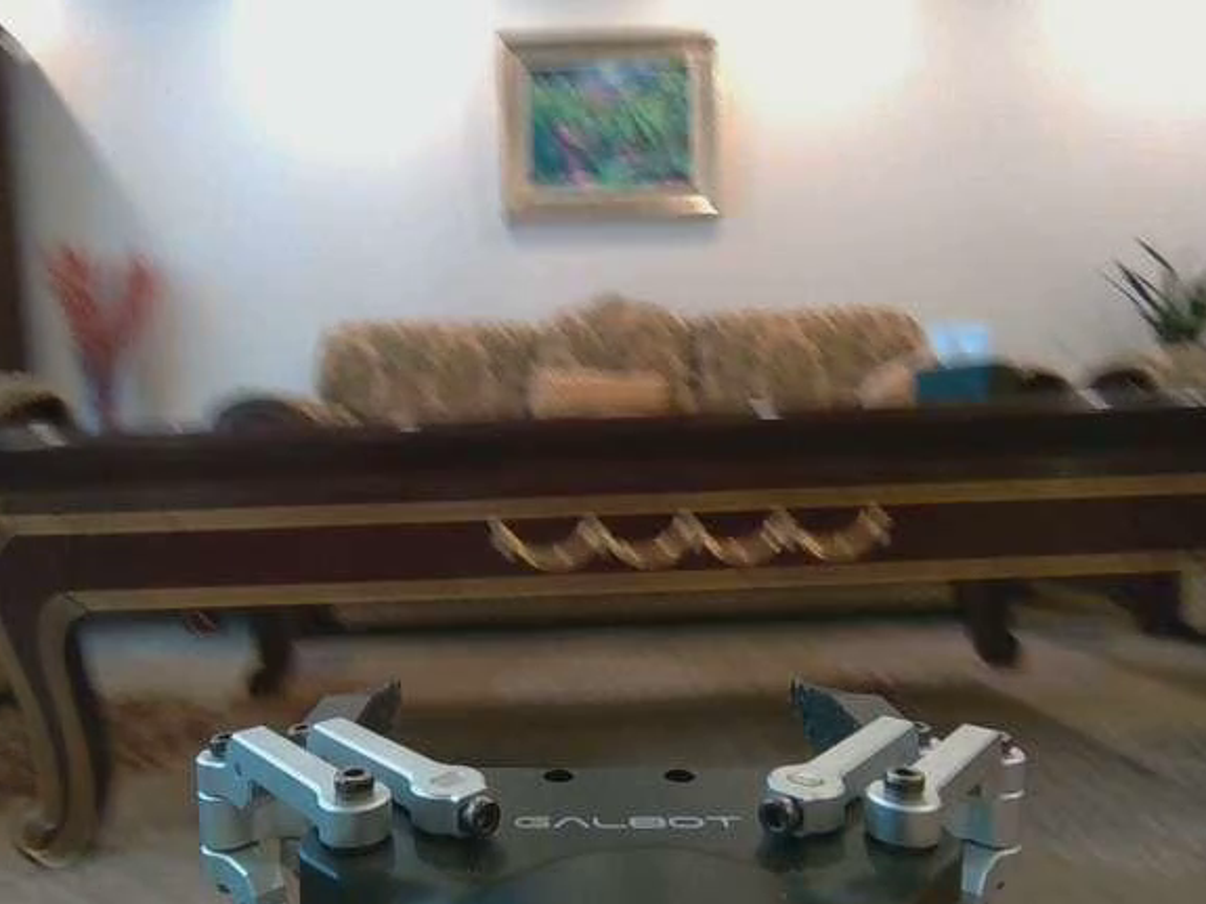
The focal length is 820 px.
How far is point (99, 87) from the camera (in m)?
3.016
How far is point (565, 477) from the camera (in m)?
0.947
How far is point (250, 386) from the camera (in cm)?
304.2
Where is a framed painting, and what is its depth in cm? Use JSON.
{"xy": [607, 110], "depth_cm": 301.2}
